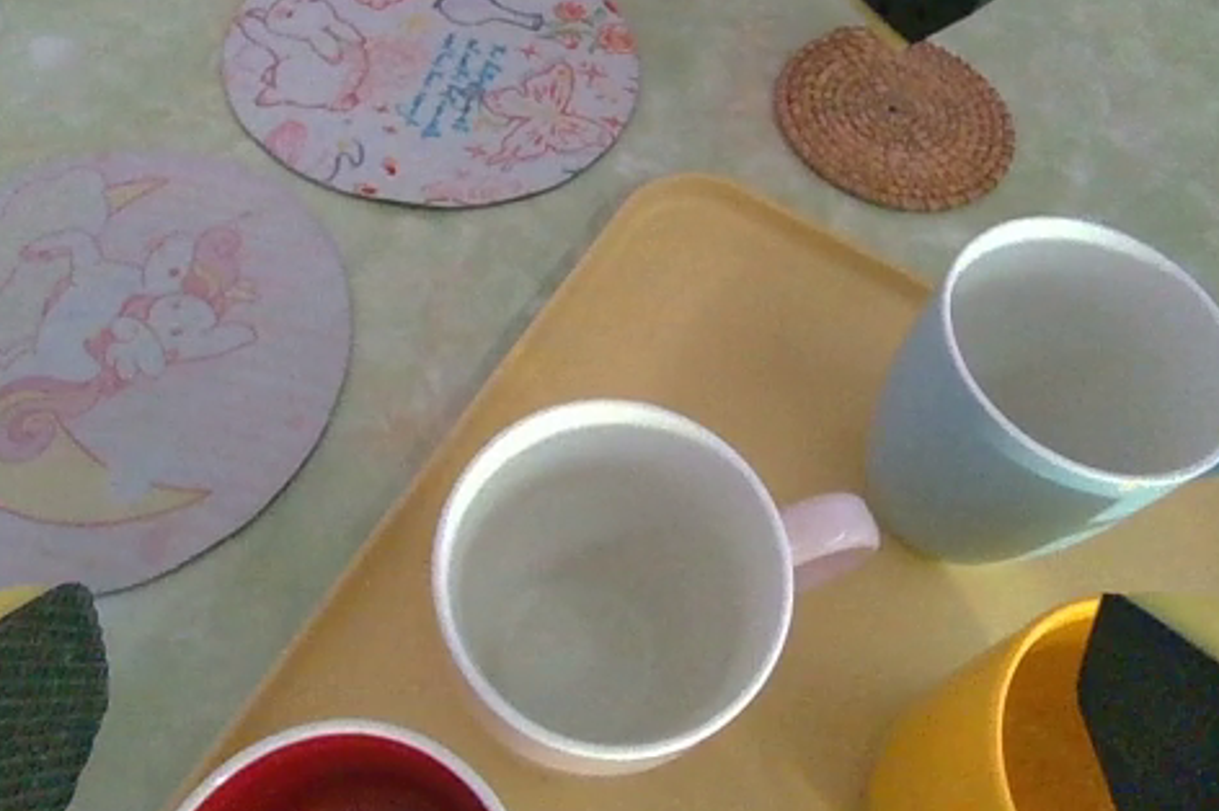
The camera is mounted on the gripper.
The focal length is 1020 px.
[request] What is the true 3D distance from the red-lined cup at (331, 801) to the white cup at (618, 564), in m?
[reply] 0.103
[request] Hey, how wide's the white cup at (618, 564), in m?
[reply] 0.080
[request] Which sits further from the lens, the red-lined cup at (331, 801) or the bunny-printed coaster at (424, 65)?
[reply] bunny-printed coaster
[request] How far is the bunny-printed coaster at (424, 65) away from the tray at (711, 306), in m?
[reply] 0.170
